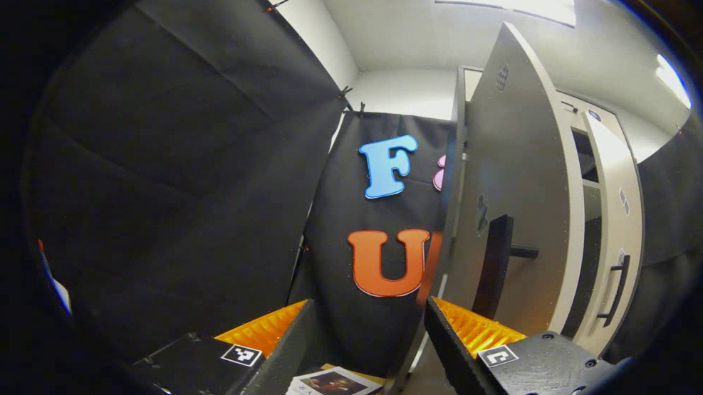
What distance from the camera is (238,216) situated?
590 mm

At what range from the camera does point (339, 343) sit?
2.249ft

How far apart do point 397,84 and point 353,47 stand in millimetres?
669

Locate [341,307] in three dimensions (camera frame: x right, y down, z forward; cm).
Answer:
(-4.4, 44.7, 73.3)

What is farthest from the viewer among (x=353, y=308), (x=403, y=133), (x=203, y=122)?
(x=403, y=133)

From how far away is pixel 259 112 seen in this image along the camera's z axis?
0.604 m

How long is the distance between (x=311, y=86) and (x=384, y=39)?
5.168 feet

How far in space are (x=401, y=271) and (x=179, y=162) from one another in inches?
30.83

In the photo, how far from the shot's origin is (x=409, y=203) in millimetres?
889

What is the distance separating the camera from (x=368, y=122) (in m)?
1.095

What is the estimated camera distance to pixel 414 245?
2.623 ft

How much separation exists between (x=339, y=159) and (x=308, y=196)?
9.87 inches

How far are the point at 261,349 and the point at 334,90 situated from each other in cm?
110.0

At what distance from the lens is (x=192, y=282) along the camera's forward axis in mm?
450

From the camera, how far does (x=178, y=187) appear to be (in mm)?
423

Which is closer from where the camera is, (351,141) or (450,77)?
(351,141)

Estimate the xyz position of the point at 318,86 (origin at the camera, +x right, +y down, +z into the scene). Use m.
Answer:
(-0.147, -0.523, 0.840)

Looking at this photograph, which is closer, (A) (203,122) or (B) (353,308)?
(A) (203,122)

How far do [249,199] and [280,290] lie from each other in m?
0.399

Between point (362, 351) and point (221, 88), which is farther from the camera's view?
point (362, 351)

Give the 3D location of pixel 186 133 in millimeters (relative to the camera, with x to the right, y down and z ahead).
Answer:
(-392, -169, 410)

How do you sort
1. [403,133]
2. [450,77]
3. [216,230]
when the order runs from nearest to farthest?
[216,230] → [403,133] → [450,77]

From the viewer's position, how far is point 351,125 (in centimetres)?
109.1
